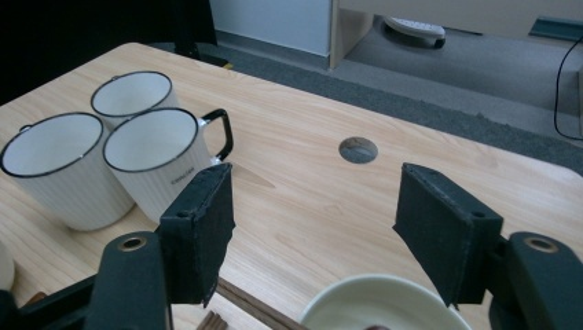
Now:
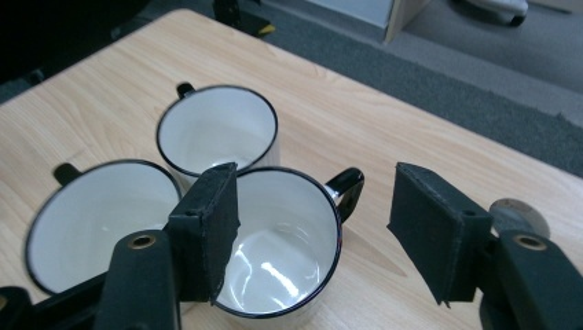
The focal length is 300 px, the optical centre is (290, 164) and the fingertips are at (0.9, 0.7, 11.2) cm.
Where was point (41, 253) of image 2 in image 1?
[11, 165]
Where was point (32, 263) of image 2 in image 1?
[6, 167]
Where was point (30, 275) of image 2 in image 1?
[6, 172]
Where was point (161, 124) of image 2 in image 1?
[95, 94]
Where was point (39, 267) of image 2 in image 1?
[11, 168]
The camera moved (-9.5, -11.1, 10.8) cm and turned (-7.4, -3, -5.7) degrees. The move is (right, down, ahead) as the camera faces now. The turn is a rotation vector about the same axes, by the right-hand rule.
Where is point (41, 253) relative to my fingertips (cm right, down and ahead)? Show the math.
In image 1: (11, 165)
Lens distortion: small
Without the rotation = (11, 165) rotated by (7.4, 3, 5.7) degrees = (39, 101)
Shift in y = 101 − 253 = -152 px
Pixels from centre = 101 − 164 = -63 px
Depth = (focal length × move down − pixels from centre × move ahead) / shift = (300 × (-11.1) − (-63) × 10.8) / (-152) = (-3330 − (-680.4)) / (-152) = -2649.6 / (-152) = 17.4 cm
Right of the camera ≈ -14.6 cm
Down from the camera ≈ 5.2 cm
From the fingertips = (right, down, depth) − fingertips = (-14.6, 5.2, 17.4) − (0.9, 0.7, 11.2) = (-15.5, 4.5, 6.2) cm
Between the fingers? no
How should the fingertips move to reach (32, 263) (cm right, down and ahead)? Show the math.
In image 1: (6, 167)
Lens distortion: small
Without the rotation = (6, 167) rotated by (7.4, 3, 5.7) degrees = (34, 102)
Shift in y = 102 − 263 = -161 px
Pixels from centre = 102 − 164 = -62 px
Depth = (focal length × move down − pixels from centre × move ahead) / shift = (300 × (-11.1) − (-62) × 10.8) / (-161) = (-3330 − (-669.6)) / (-161) = -2660.4 / (-161) = 16.5 cm
Right of the camera ≈ -14.4 cm
Down from the camera ≈ 5.5 cm
From the fingertips = (right, down, depth) − fingertips = (-14.4, 5.5, 16.5) − (0.9, 0.7, 11.2) = (-15.3, 4.8, 5.3) cm
Between the fingers? no
